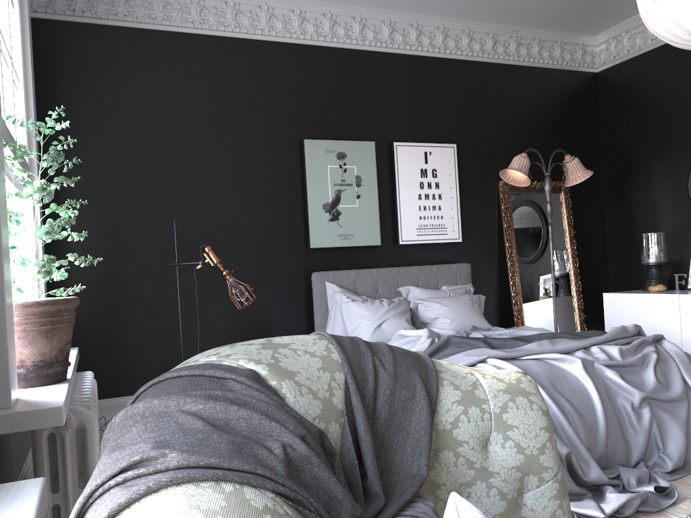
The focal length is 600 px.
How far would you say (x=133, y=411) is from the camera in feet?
3.45

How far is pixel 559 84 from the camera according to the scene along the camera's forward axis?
7.06m

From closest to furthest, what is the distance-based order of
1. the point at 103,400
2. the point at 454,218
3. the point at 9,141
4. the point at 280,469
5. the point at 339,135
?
1. the point at 280,469
2. the point at 9,141
3. the point at 103,400
4. the point at 339,135
5. the point at 454,218

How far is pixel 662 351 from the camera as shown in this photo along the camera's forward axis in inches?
157

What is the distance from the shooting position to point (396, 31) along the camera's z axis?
20.2 ft

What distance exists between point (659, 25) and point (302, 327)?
389 cm

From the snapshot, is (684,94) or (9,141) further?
(684,94)

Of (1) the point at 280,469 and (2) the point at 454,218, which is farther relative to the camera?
(2) the point at 454,218

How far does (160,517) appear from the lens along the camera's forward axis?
2.42 feet

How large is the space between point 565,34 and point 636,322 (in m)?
3.42

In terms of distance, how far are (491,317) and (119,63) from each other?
4.49 meters

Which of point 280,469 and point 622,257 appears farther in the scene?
point 622,257

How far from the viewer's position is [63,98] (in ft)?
16.4

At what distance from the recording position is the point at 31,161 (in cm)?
349

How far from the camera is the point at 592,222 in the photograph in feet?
23.7

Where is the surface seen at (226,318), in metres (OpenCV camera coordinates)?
(-1.09, 0.44, 5.48)

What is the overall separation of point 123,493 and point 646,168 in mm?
7122

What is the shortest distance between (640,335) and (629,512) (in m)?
1.91

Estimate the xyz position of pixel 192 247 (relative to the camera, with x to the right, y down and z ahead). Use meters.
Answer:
(-1.37, -0.21, 5.38)

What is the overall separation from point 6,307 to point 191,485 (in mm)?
1487

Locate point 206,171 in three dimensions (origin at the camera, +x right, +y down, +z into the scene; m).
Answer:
(-1.26, -0.90, 5.44)

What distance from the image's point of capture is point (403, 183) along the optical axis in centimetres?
617

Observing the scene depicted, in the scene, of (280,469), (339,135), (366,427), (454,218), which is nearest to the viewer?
(280,469)
